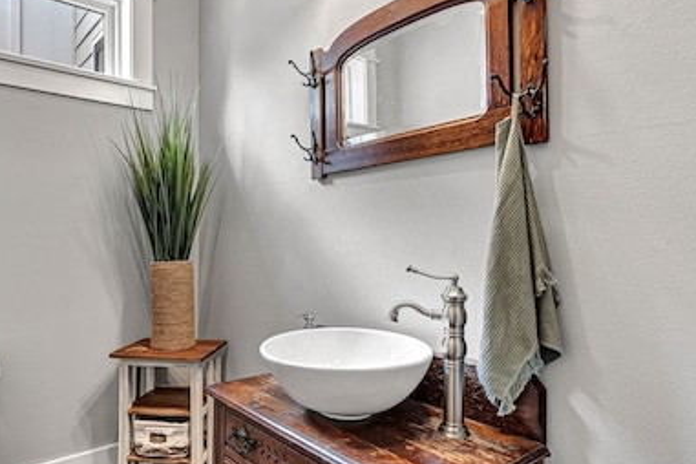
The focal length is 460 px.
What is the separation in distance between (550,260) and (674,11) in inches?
20.6

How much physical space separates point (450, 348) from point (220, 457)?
710mm

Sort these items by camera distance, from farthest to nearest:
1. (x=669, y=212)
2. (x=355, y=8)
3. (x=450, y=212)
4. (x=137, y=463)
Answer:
(x=137, y=463)
(x=355, y=8)
(x=450, y=212)
(x=669, y=212)

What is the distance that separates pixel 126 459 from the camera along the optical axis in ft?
5.74

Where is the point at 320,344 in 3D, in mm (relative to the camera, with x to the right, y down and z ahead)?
(-88, 329, 1356)

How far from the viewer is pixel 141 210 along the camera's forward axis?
78.2 inches

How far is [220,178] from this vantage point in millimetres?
2139

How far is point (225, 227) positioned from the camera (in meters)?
2.10

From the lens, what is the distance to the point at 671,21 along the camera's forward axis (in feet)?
3.06

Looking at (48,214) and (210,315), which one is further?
(210,315)

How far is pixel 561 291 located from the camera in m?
1.07

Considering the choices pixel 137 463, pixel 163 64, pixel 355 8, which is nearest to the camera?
pixel 355 8

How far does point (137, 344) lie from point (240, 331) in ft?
1.45

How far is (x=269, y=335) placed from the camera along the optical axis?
185 cm

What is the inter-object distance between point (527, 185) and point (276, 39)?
1.22 m

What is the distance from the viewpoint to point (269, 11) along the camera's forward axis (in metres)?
1.86

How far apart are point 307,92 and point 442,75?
577 millimetres

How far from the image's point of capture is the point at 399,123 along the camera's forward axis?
1392mm

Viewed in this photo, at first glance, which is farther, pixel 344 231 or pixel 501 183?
pixel 344 231

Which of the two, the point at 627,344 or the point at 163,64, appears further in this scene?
the point at 163,64

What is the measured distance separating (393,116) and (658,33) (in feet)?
2.13

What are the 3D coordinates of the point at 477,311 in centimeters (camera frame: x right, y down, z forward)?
(32, 20, 120)

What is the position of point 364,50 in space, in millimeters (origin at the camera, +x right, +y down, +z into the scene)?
(44, -576, 1476)
